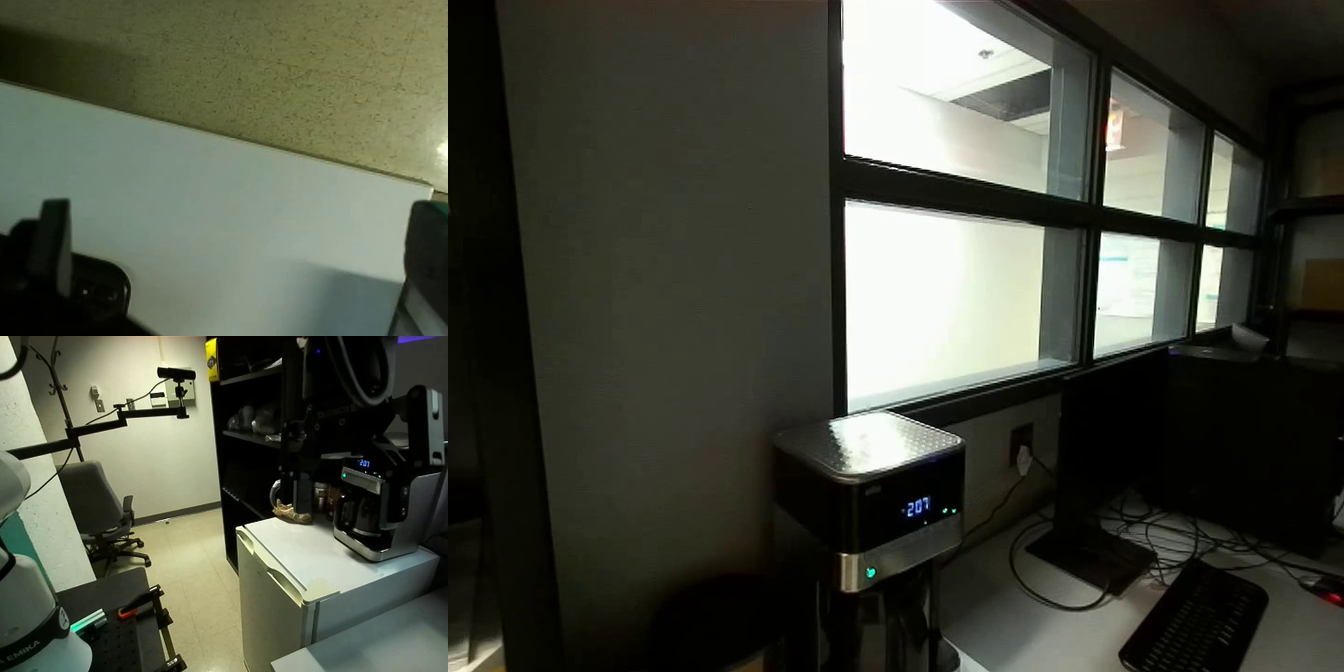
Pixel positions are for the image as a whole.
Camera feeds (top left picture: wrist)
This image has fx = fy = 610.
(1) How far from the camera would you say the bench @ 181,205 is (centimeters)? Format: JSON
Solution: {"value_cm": 71.1}
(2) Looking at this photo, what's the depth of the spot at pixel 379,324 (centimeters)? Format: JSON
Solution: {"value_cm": 72.2}
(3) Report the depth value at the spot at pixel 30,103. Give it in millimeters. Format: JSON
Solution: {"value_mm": 702}
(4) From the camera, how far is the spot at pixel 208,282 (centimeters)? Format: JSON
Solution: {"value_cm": 72.4}
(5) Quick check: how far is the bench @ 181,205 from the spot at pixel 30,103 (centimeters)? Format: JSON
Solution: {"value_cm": 21.6}
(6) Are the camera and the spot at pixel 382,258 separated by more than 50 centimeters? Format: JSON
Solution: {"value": true}
